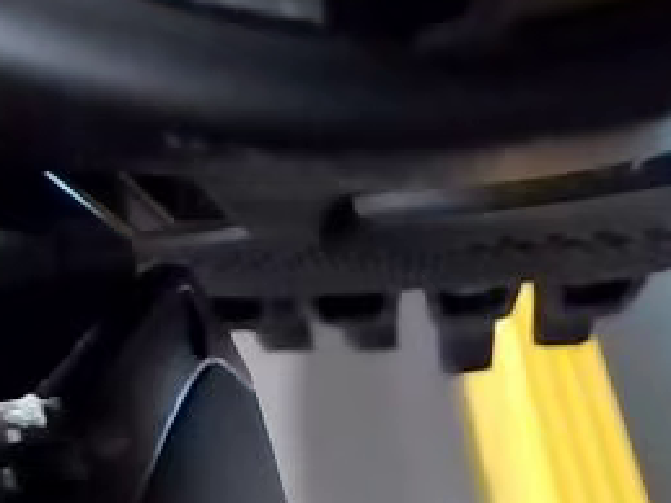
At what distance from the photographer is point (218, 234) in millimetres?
81

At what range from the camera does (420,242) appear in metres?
0.09

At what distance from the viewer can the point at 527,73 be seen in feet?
0.19

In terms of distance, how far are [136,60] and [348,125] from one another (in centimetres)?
1.5

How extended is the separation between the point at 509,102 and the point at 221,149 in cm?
2.1

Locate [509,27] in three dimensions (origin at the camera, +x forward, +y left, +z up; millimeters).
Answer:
(58, -12, 15)

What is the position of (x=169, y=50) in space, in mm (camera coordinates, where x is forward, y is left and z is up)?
(58, 11, 13)

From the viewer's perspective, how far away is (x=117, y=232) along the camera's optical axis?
79 mm

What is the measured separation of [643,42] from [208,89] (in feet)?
0.10

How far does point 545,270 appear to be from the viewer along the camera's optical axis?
0.09 m

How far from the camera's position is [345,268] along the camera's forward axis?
91 mm

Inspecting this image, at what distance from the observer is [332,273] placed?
0.09 meters

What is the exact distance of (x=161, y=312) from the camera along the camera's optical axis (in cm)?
8.0

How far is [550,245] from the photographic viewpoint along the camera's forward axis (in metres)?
0.08

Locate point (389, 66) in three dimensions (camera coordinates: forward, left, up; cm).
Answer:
(5.8, -0.4, 1.3)
